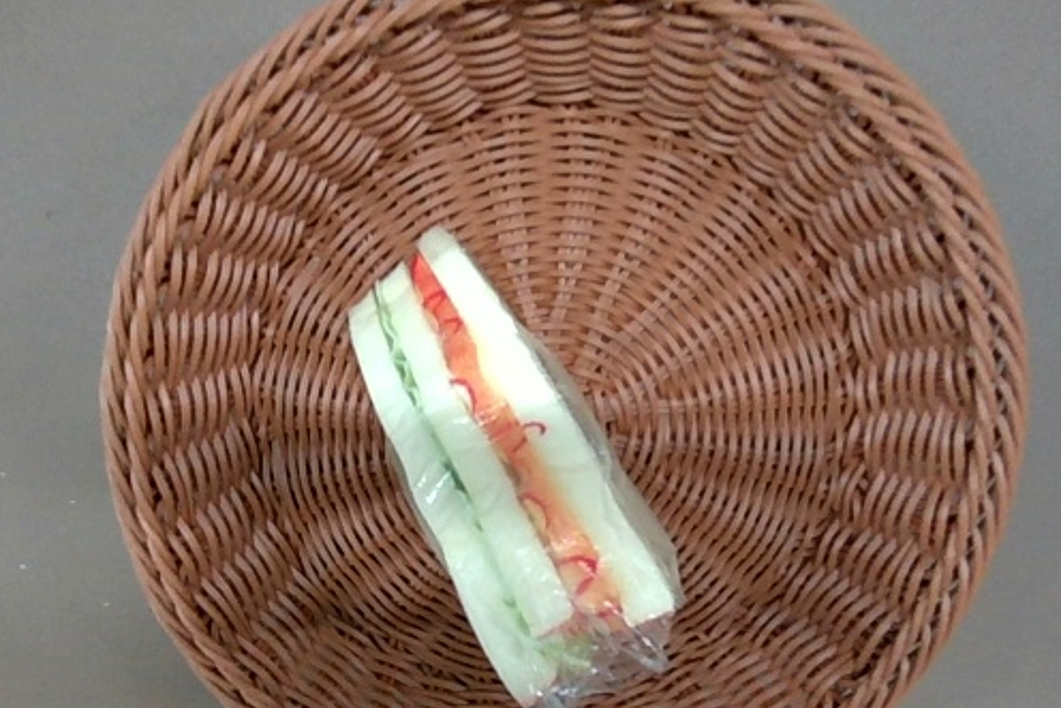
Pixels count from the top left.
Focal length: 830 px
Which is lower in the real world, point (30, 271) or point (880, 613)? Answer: point (30, 271)
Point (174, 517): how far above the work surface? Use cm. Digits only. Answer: 4.6
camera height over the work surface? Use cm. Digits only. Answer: 31.8
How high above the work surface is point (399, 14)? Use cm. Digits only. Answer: 6.0
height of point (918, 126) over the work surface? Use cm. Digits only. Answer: 5.7
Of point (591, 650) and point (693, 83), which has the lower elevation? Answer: point (693, 83)
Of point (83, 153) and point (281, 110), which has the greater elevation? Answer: point (281, 110)
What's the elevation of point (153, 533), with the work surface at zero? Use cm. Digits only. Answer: 5.7
